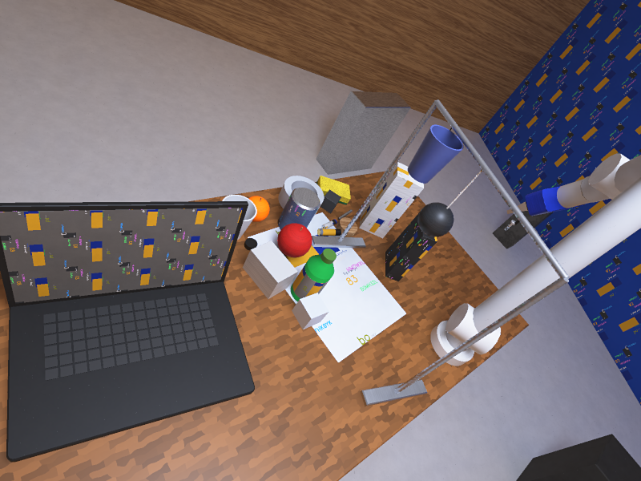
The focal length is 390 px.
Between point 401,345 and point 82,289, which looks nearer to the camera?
point 82,289

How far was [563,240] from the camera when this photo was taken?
2.390 ft

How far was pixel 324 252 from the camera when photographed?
0.792 meters

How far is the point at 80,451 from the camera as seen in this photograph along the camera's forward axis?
560mm

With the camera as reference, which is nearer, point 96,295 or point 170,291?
point 96,295

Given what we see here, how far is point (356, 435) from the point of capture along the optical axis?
2.420 ft

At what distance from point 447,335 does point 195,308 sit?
58.4 cm

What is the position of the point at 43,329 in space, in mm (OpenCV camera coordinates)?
(-442, 141, 627)

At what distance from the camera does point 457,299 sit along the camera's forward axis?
110.0 cm

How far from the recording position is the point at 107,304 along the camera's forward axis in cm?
69.2

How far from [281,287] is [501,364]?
1877 millimetres

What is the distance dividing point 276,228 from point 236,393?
1.390ft

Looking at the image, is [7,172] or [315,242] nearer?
[315,242]

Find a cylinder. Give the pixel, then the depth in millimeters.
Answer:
[343, 225], 1064 millimeters

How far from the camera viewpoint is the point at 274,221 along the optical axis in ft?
3.287

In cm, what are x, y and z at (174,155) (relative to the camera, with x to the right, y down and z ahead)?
(-82.6, -47.7, 222.1)

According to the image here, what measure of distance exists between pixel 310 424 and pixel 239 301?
10.89 inches

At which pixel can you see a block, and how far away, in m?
(310, 310), 0.813 m

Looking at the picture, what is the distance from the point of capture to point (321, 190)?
1081mm
